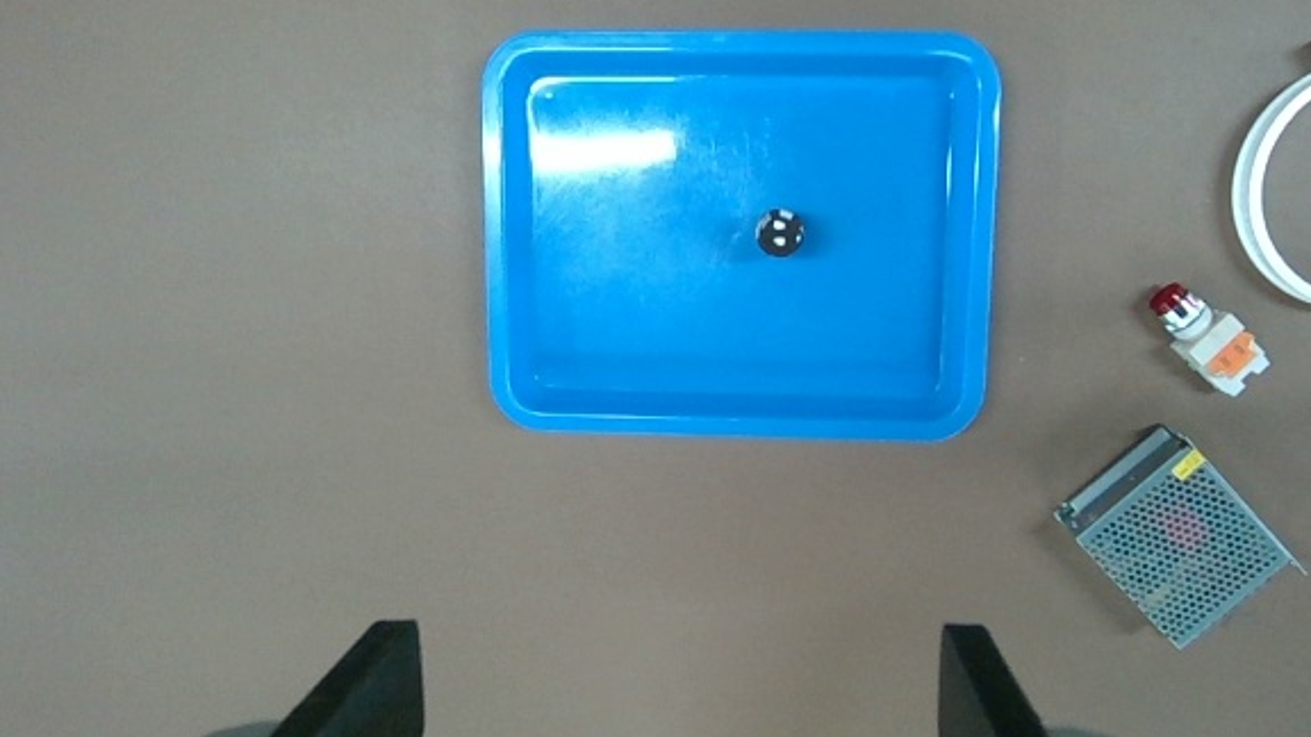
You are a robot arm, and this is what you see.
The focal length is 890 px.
Check whether the blue tray measures more than 20cm from side to side.
Answer:
Yes.
what is distance of the blue tray to the camera
Answer:
61.8cm.
